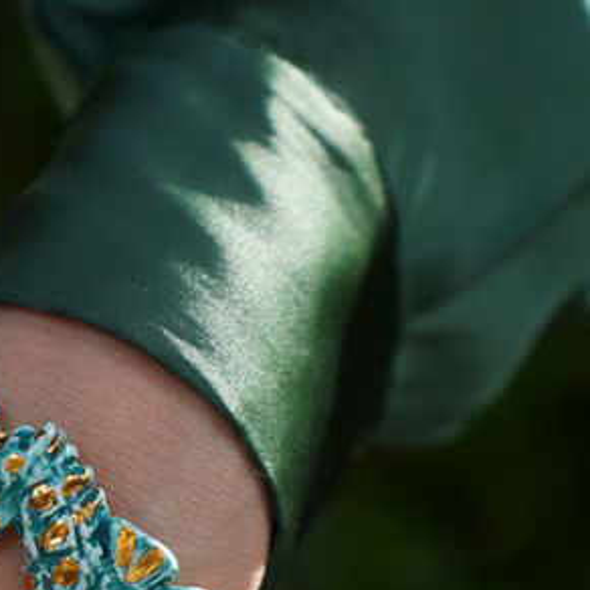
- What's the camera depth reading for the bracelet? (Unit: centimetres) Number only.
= 31.5
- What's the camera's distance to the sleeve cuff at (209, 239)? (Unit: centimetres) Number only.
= 34.0
